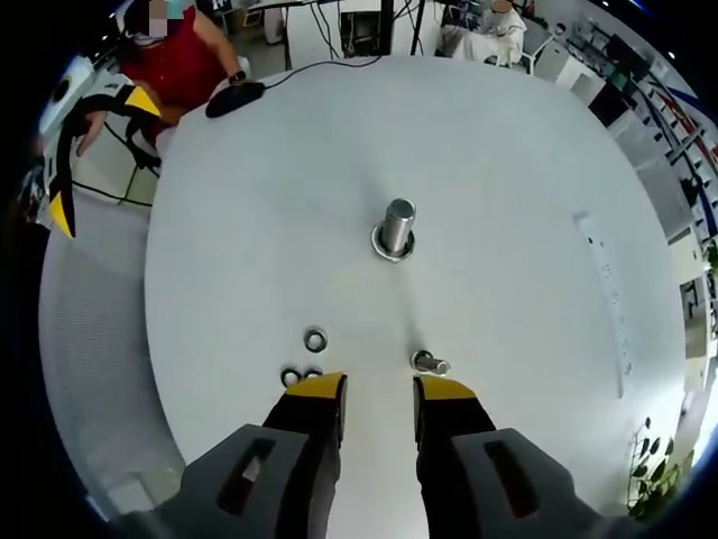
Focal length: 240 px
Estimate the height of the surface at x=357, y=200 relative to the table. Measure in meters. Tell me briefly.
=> Its height is 0.000m.
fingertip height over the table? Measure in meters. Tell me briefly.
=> The tips are 0.062m up.
